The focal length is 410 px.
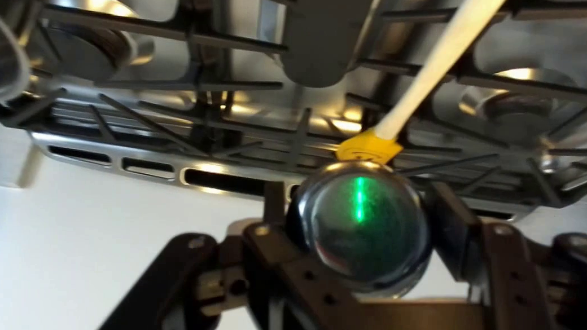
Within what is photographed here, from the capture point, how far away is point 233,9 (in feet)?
1.076

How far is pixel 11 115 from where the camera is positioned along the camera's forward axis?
516 millimetres

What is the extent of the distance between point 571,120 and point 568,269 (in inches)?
15.24

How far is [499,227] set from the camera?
12.7 cm

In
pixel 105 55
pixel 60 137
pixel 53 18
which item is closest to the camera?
pixel 53 18

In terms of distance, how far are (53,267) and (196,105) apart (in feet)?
1.133

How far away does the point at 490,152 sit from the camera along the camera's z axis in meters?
0.504

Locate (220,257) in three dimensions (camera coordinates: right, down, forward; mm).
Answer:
(-21, 26, 117)

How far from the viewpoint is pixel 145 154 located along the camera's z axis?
0.579 m

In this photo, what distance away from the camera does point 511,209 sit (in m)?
0.606

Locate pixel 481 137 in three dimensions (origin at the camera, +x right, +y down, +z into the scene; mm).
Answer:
(210, -31, 474)

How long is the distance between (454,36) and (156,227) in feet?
1.721

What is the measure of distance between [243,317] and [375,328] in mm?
585

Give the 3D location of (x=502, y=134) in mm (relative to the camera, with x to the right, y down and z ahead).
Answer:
(232, -34, 473)

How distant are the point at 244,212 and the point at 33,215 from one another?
31.7 cm

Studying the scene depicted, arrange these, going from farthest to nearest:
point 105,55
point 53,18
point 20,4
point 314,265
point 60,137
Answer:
point 60,137
point 105,55
point 53,18
point 20,4
point 314,265

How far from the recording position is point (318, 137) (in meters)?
0.510

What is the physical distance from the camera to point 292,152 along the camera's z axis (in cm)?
54.1

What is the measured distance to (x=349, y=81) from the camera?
41.6 cm

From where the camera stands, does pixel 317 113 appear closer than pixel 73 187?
Yes

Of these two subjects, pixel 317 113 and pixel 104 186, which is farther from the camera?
pixel 104 186

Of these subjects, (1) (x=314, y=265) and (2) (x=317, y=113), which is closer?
(1) (x=314, y=265)

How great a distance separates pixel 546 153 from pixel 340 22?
12.63 inches
